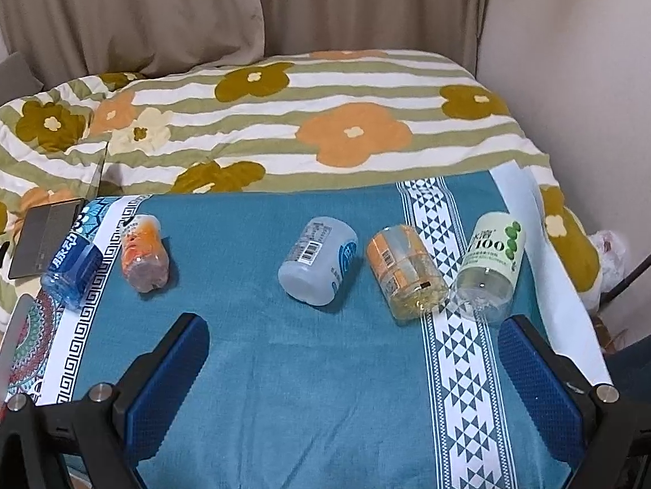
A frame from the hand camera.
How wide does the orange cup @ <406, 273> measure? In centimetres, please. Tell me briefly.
For the orange cup @ <406, 273>, the width is 5.6 centimetres.
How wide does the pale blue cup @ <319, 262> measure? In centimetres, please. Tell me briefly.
For the pale blue cup @ <319, 262>, the width is 5.7 centimetres.
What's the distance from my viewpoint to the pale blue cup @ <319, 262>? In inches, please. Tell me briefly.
The estimated depth of the pale blue cup @ <319, 262> from the camera is 12.6 inches.
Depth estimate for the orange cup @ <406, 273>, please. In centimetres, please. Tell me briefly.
The camera is separated from the orange cup @ <406, 273> by 31.2 centimetres.
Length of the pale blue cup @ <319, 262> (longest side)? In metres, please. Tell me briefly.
The physical length of the pale blue cup @ <319, 262> comes to roughly 0.092 metres.
